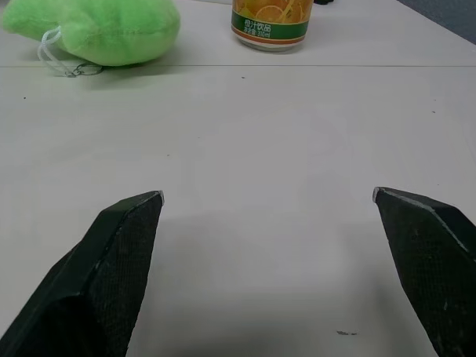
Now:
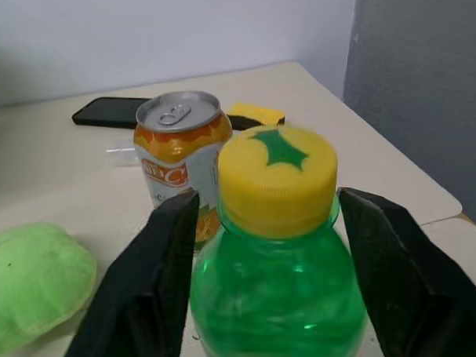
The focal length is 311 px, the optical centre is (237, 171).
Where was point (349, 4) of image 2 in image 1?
out of view
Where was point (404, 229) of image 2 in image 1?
on the gripper
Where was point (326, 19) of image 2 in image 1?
out of view
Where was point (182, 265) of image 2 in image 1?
on the gripper
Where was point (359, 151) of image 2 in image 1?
[399, 32]
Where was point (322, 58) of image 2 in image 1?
out of view
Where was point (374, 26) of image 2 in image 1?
out of view
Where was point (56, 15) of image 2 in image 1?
out of view
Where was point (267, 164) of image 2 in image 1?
out of view
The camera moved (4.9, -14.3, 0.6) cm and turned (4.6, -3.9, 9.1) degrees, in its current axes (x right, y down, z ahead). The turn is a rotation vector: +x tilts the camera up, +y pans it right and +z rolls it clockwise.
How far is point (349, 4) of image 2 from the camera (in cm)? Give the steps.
In image 1: out of view, so can't triangulate
Estimated depth ~ 57.2 cm
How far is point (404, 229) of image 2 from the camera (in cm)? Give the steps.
In image 1: it moves with the camera, so can't triangulate
Estimated depth ~ 7.0 cm
